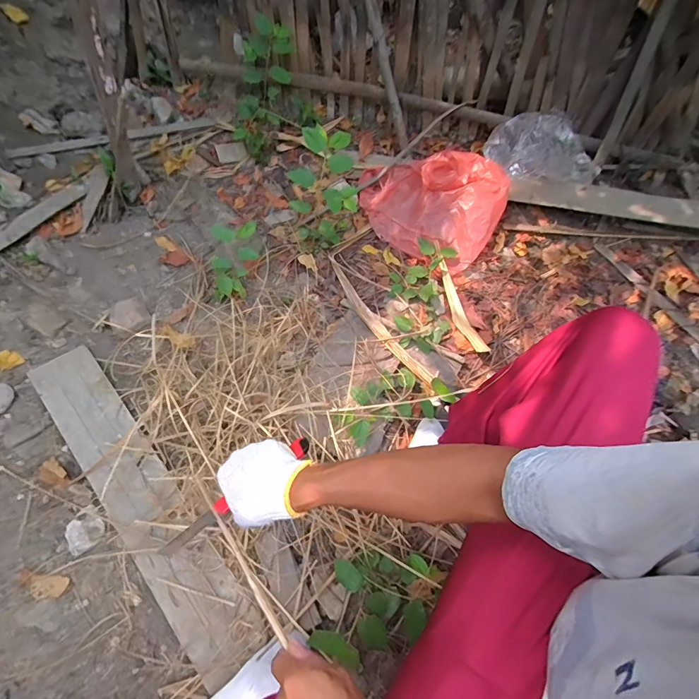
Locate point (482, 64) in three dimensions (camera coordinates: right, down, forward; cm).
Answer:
(36.8, -78.8, 109.5)

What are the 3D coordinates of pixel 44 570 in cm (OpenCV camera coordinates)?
(-47.4, 34.3, 61.6)

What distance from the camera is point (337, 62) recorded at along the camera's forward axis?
3.757 ft

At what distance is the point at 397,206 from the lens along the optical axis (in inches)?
43.09

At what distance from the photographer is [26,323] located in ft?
2.571

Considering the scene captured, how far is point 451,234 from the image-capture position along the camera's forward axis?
1048mm

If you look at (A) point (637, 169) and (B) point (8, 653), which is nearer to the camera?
(B) point (8, 653)

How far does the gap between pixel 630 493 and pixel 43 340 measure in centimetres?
95.4

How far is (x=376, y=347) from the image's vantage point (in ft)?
2.971

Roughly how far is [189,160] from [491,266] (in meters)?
0.880

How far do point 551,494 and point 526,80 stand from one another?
1.218m

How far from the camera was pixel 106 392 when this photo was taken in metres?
0.757

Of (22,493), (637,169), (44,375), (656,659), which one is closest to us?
(656,659)

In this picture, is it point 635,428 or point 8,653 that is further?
point 8,653

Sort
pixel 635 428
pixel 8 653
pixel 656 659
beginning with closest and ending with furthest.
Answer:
pixel 656 659, pixel 635 428, pixel 8 653

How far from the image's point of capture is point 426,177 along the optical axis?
3.493ft

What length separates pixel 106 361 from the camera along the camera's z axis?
0.793 metres

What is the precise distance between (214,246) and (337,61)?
674mm

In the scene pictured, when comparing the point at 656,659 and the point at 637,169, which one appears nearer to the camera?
the point at 656,659

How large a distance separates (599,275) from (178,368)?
3.571ft

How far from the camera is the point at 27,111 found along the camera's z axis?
1003 mm

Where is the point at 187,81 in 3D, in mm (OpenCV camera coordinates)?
(-510, -843, 1245)

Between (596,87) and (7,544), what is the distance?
1.623 meters
